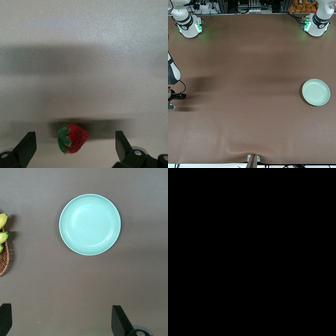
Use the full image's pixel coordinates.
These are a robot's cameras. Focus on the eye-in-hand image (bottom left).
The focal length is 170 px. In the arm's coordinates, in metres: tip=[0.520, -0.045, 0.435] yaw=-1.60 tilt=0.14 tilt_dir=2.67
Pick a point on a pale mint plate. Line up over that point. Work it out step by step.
Pale mint plate: pixel (89, 224)
Going straight down, the gripper lands at: (77, 241)
Gap right in the image ≈ 0.041 m
Gap up in the image ≈ 0.058 m
Image right, in the arm's axes = (cos(yaw), sin(yaw)) = (cos(-1.60), sin(-1.60)) = (-0.029, -1.000)
Image up, in the arm's axes = (-sin(yaw), cos(yaw)) = (1.000, -0.029)
Move = gap right × image right + gap up × image up = 0.041 × (-0.029, -1.000) + 0.058 × (1.000, -0.029) = (0.057, -0.043) m
Target = tip + move = (0.520, -0.045) + (0.057, -0.043) = (0.577, -0.088) m
Length of the move = √(0.057² + (-0.043)²) = 0.071 m
Lined up before moving (within 0.02 m)? 0.071 ≥ 0.02, so no
